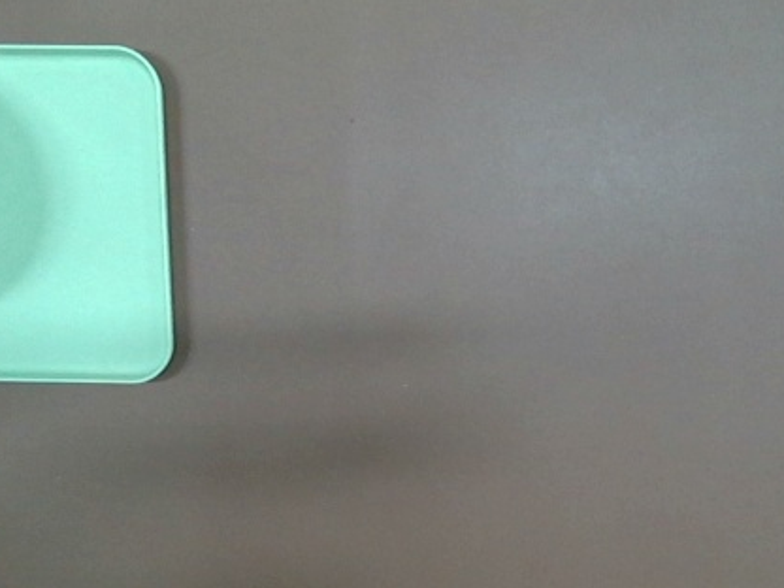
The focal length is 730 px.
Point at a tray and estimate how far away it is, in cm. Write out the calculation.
Pixel: (49, 289)
Edges: (14, 46), (14, 379)
Apparent size = 379 - 46 = 333 px
True size ≈ 26.8 cm
Depth = focal length * true size / apparent size = 730 * 26.8 / 333 = 58.8 cm
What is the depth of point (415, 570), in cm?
63.0
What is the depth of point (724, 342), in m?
0.59
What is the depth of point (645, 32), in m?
0.56
